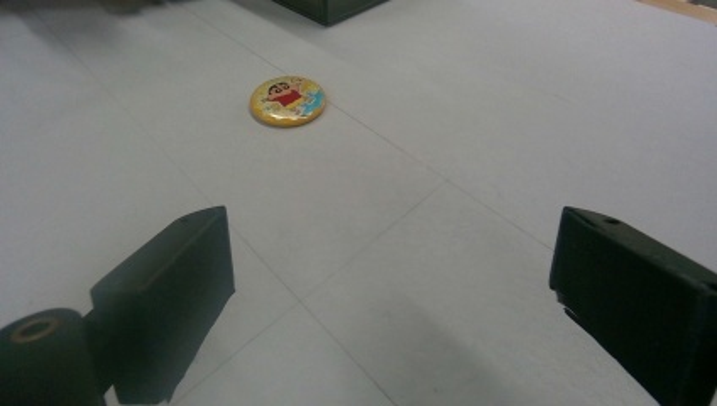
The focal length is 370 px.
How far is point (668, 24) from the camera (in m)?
0.300
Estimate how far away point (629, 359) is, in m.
0.073
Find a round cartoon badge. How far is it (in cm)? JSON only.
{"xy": [288, 104], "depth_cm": 21.0}
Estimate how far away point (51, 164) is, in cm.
18.4
